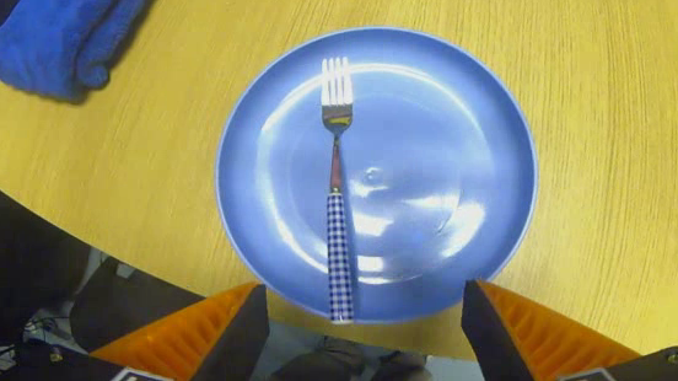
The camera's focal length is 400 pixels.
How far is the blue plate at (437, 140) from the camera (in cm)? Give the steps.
True size ≈ 21.0 cm
Edge pixels: (216, 175), (536, 175)
Size in the image = 536 - 216 = 320 px
Distance = focal length · true size / size in the image = 400 · 21.0 / 320 = 26.2 cm
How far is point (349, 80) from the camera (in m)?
0.290
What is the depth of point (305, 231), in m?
0.260
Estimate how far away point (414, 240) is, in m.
0.256
